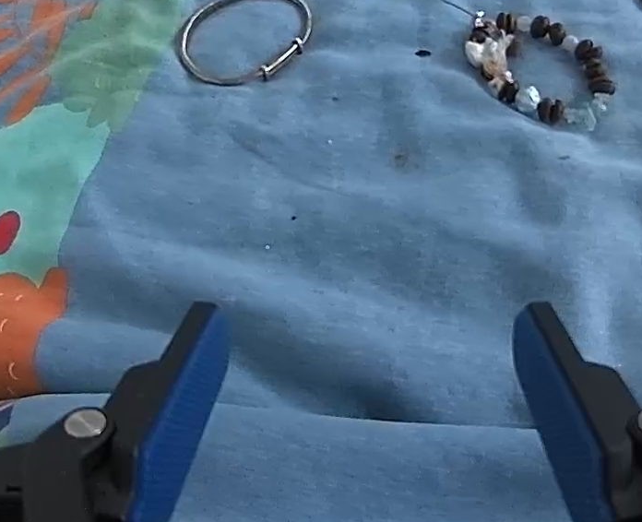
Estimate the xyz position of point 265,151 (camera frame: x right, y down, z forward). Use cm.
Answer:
(-2.4, -4.5, 23.4)

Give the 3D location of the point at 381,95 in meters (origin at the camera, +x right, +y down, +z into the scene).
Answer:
(0.026, -0.072, 0.240)

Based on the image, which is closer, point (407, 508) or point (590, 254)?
point (407, 508)

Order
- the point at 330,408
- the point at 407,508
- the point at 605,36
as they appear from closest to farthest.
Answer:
1. the point at 407,508
2. the point at 330,408
3. the point at 605,36

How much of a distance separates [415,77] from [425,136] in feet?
0.114

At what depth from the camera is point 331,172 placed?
0.738 ft

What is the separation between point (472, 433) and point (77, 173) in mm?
197

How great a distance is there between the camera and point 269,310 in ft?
0.650

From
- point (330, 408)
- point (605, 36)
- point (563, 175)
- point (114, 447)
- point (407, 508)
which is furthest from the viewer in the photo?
point (605, 36)

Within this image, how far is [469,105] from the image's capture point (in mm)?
230

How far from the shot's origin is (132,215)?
22.6 cm

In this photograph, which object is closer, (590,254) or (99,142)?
(590,254)

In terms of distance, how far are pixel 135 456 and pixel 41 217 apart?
0.193 meters

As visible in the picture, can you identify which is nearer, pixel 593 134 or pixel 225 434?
pixel 225 434

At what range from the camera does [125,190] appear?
0.233m

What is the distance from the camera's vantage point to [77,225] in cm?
22.7

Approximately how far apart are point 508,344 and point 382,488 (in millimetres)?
65

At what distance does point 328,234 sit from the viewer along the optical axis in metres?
0.211

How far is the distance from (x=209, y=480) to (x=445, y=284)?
0.103m

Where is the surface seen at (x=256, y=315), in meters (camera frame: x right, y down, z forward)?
(-0.022, 0.020, 0.198)

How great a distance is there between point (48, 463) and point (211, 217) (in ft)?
0.516

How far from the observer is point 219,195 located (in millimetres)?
227

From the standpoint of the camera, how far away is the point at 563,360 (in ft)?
0.305
